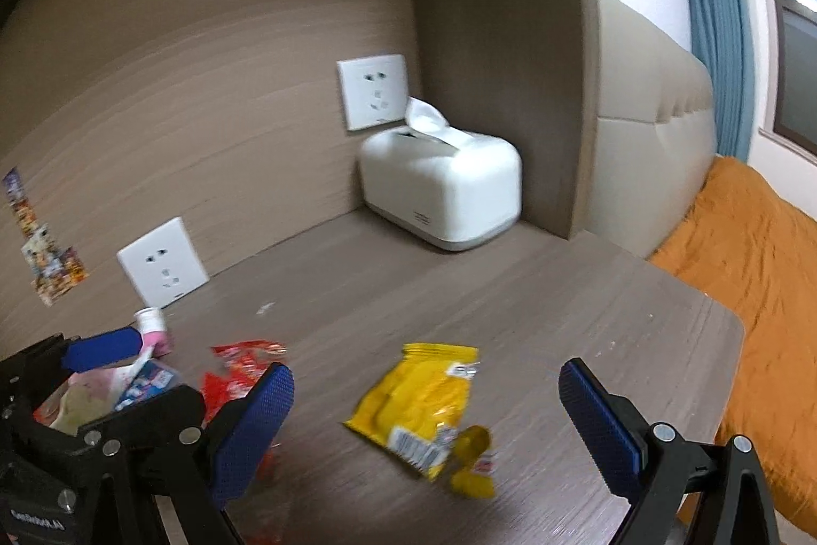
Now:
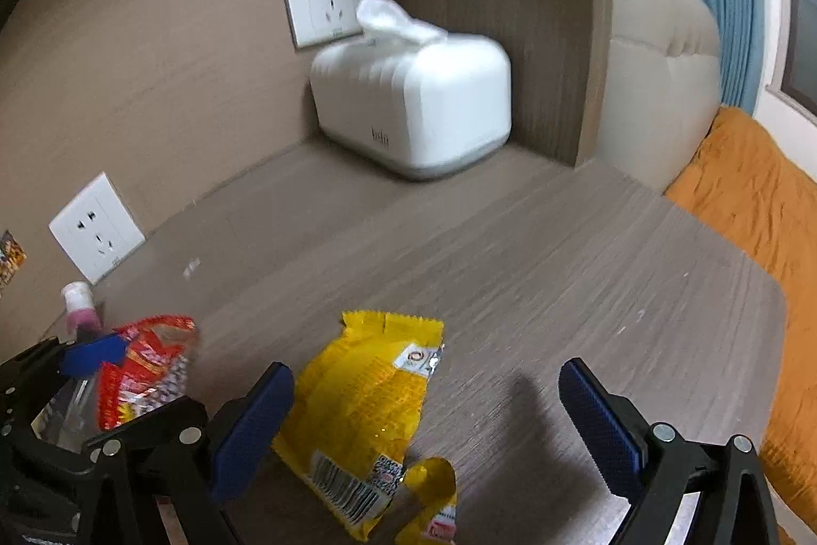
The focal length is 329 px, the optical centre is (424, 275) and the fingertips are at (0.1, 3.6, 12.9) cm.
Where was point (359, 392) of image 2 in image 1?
[425, 388]
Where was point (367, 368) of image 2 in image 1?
[428, 375]
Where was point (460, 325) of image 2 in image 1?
[487, 351]
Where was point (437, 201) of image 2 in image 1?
[466, 268]
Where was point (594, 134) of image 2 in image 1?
[585, 211]
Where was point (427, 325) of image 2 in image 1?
[466, 350]
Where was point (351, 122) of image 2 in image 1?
[396, 202]
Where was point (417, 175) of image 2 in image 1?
[450, 247]
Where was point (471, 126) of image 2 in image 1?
[492, 211]
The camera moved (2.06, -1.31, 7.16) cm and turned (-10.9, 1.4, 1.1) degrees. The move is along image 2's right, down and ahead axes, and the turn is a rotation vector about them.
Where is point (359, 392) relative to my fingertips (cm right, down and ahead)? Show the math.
Same point in image 1: (425, 388)
Lens distortion: small
With the camera's turn undone = (425, 388) rotated by (10.9, -1.4, -1.1) degrees = (419, 322)
Shift in y = 322 - 392 = -70 px
Pixels from centre = 322 - 275 = 47 px
Depth = (focal length * move down - pixels from centre * move ahead) / shift = (329 * (-1.31) - 47 * 7.16) / (-70) = (-430.99 - 336.52) / (-70) = -767.51 / (-70) = 11.0 cm
Right of the camera: about -2.3 cm
Down from the camera: about 4.1 cm
Offset = (right, down, depth) - fingertips = (-2.3, 4.1, 11.0) - (0.1, 3.6, 12.9) = (-2.4, 0.5, -1.9) cm
If I closed now, would that point be between the fingertips? maybe
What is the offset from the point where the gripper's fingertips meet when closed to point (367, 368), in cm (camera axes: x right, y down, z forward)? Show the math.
Same point in image 1: (428, 375)
Lens distortion: small
With the camera's turn undone = (428, 375) rotated by (10.9, -1.4, -1.1) degrees = (421, 310)
Shift in y = 310 - 368 = -58 px
Pixels from centre = 310 - 275 = 35 px
Depth = (focal length * move down - pixels from centre * move ahead) / shift = (329 * (-1.31) - 35 * 7.16) / (-58) = (-430.99 - 250.6) / (-58) = -681.59 / (-58) = 11.8 cm
Right of the camera: about -2.2 cm
Down from the camera: about 3.5 cm
Offset = (right, down, depth) - fingertips = (-2.2, 3.5, 11.8) - (0.1, 3.6, 12.9) = (-2.3, -0.1, -1.1) cm
If I closed now, would that point be between the fingertips? maybe
